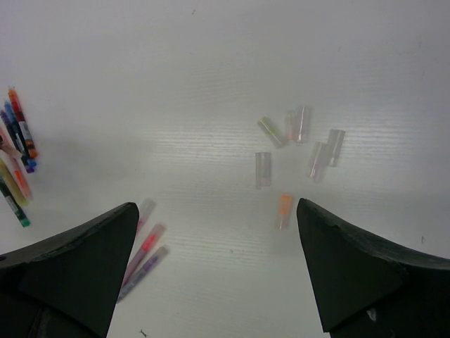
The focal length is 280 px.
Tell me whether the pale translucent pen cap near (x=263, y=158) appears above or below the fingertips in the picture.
above
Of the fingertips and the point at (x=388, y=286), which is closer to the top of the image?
the fingertips
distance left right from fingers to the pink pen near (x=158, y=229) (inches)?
left by 3.3 inches
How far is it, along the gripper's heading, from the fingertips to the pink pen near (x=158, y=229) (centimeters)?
approximately 9.8 centimeters
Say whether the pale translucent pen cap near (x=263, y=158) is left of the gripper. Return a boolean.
false
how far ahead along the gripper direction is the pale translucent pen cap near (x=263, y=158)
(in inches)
approximately 5.4 inches
